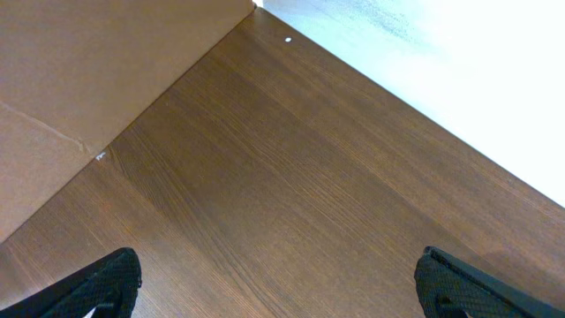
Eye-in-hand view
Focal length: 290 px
Distance from camera: which is greater, pixel (480, 305) or pixel (271, 99)?
1: pixel (271, 99)
2: pixel (480, 305)
Answer:
1: pixel (271, 99)
Distance from camera: which is greater, pixel (44, 239) or pixel (20, 117)?
1: pixel (44, 239)
2: pixel (20, 117)
Answer:
1: pixel (44, 239)
What distance separates pixel (240, 249) from the camera?
1: 45 centimetres
2: 160 centimetres
3: 85 centimetres
Answer:
1: 45 centimetres
distance from camera to pixel (217, 169)?
1: 49 centimetres
2: 22 centimetres
Answer:
1: 49 centimetres
Depth to pixel (546, 133), please.
1: 100 centimetres
2: 38 centimetres
3: 61 centimetres
Answer:
2: 38 centimetres
Pixel (217, 169) is how far from pixel (240, 249)?
1: 32 centimetres
2: 14 centimetres
3: 21 centimetres
4: 9 centimetres
Answer:
2: 14 centimetres
In three-dimensional space, how far apart are pixel (44, 239) and pixel (271, 99)?
1: 45 centimetres
2: 96 centimetres
Answer:
1: 45 centimetres
Could you tell me how far apart pixel (480, 305) and pixel (546, 133) really are?
1: 44 centimetres
2: 79 centimetres
Answer:
1: 44 centimetres
